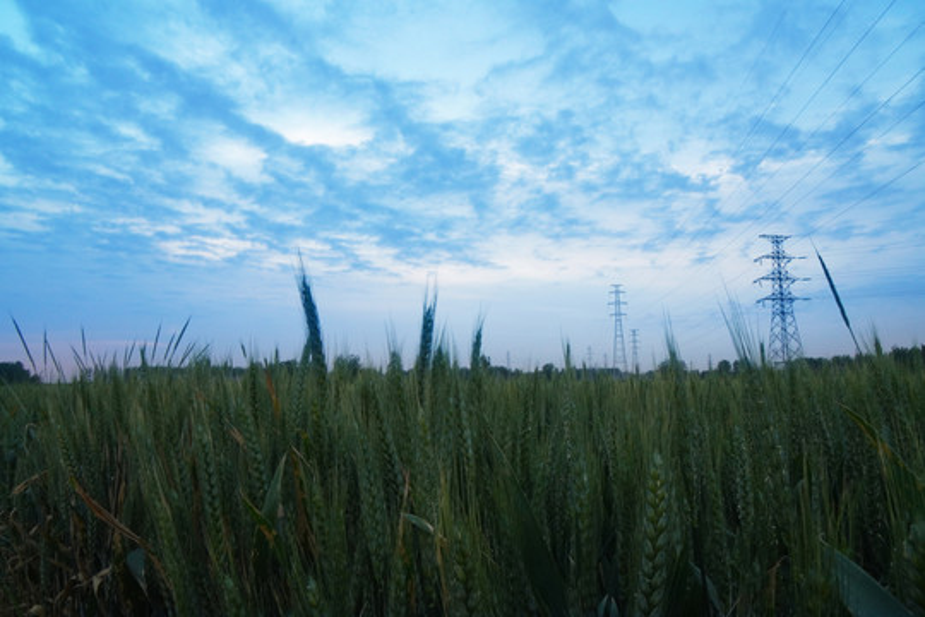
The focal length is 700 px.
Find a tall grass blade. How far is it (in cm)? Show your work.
Location: (838, 300)
Opposite edges: (814, 247), (859, 353)
Apparent span = sqrt((859 - 814)**2 + (353 - 247)**2) = 115 px
Actual span ~ 16.0 cm
Depth = focal length * actual span / apparent span = 700 * 16.0 / 115 = 97.4 cm
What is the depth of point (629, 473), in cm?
69.7
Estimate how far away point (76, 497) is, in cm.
100.6
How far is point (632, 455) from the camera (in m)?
0.719
